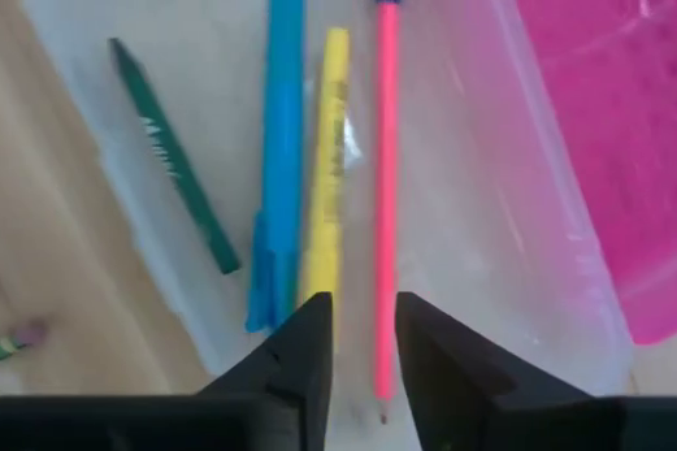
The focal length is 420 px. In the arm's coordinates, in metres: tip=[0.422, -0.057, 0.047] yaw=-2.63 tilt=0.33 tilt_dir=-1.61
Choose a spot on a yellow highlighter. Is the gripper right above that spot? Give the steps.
Yellow highlighter: at (321, 255)
Going straight down, the gripper lands at: (331, 278)
Gap right in the picture ≈ -0.004 m
Gap up in the picture ≈ 0.008 m
Picture right, in the arm's axes = (cos(yaw), sin(yaw)) = (cos(-2.63), sin(-2.63)) = (-0.872, -0.490)
Picture up, in the arm's axes = (-sin(yaw), cos(yaw)) = (0.490, -0.872)
Move = gap right × picture right + gap up × picture up = -0.004 × (-0.872, -0.490) + 0.008 × (0.490, -0.872) = (0.007, -0.005) m
Goal = tip + move = (0.422, -0.057) + (0.007, -0.005) = (0.429, -0.062) m
Length of the move = √(0.007² + (-0.005)²) = 0.009 m
Lined up (within 0.02 m)? 0.009 < 0.02, so yes
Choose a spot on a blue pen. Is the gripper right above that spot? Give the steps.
Blue pen: at (269, 294)
Going straight down, the gripper lands at: (331, 278)
Gap right in the picture ≈ -0.023 m
Gap up in the picture ≈ -0.006 m
Picture right, in the arm's axes = (cos(yaw), sin(yaw)) = (cos(-2.63), sin(-2.63)) = (-0.872, -0.490)
Picture up, in the arm's axes = (-sin(yaw), cos(yaw)) = (0.490, -0.872)
Move = gap right × picture right + gap up × picture up = -0.023 × (-0.872, -0.490) + (-0.006) × (0.490, -0.872) = (0.017, 0.017) m
Goal = tip + move = (0.422, -0.057) + (0.017, 0.017) = (0.439, -0.040) m
Length of the move = √(0.017² + 0.017²) = 0.024 m
Lined up (within 0.02 m)? 0.024 ≥ 0.02, so no
